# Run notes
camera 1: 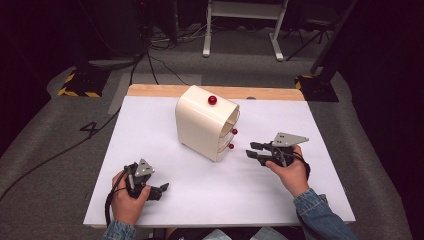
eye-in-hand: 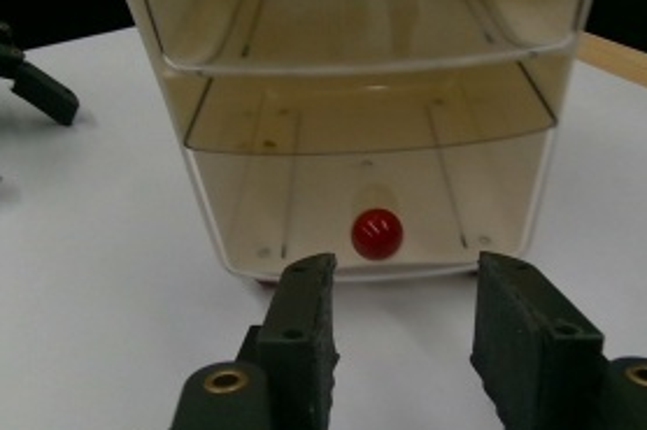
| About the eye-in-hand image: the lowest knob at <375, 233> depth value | 17 cm |
